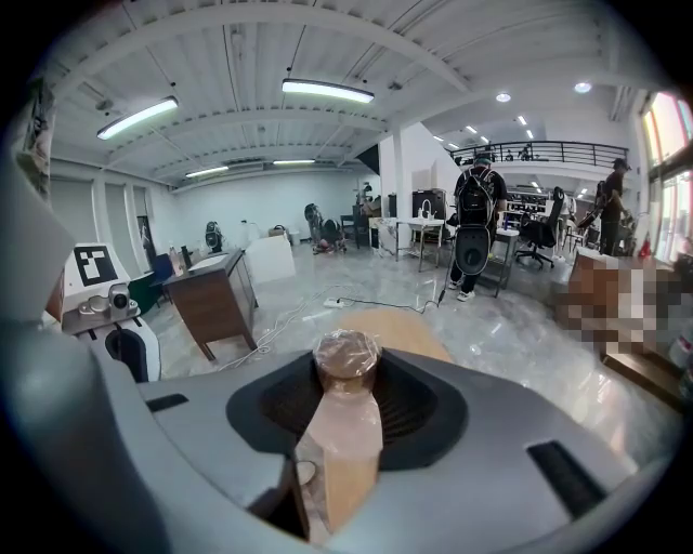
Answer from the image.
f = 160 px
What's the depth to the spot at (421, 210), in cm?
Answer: The spot at (421, 210) appears at a camera distance of 267.1 cm.
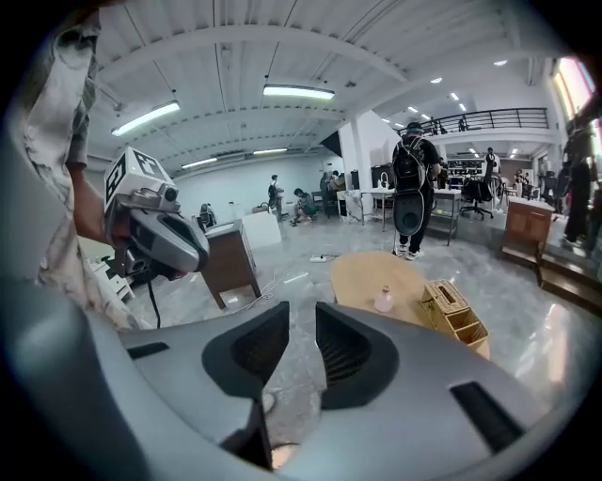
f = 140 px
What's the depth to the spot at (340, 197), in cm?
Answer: The spot at (340, 197) appears at a camera distance of 373.2 cm.
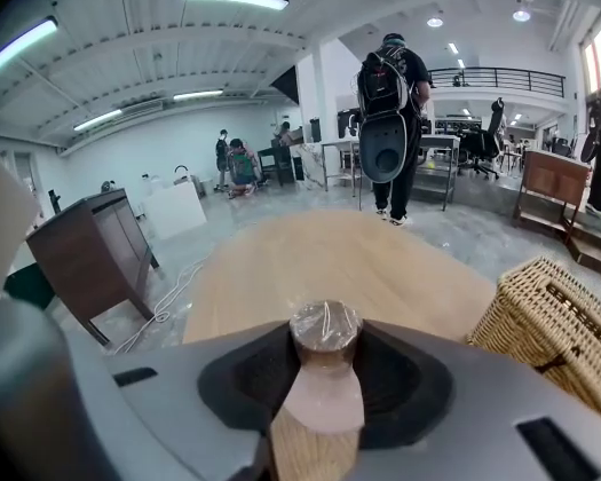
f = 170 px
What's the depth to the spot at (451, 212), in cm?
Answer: The spot at (451, 212) appears at a camera distance of 146.2 cm.
